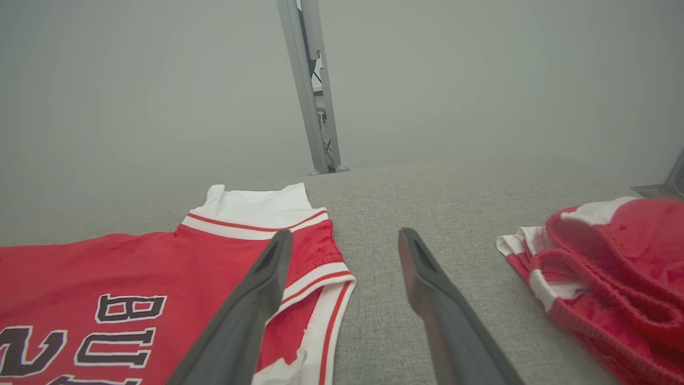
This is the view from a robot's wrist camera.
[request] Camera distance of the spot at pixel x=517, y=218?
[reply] It's about 24.5 centimetres away.
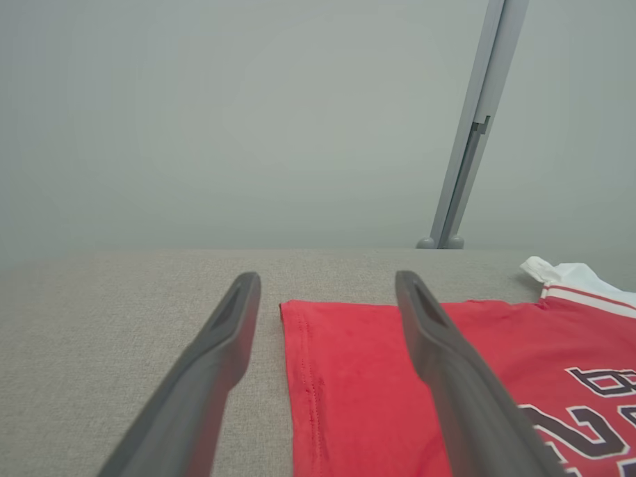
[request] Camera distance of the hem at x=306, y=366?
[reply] It's about 24.5 centimetres away.
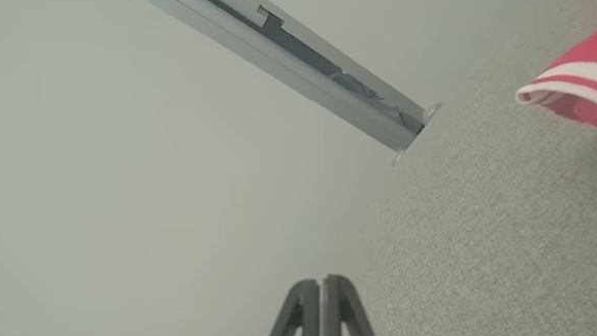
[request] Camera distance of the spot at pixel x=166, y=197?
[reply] It's about 76.7 centimetres away.
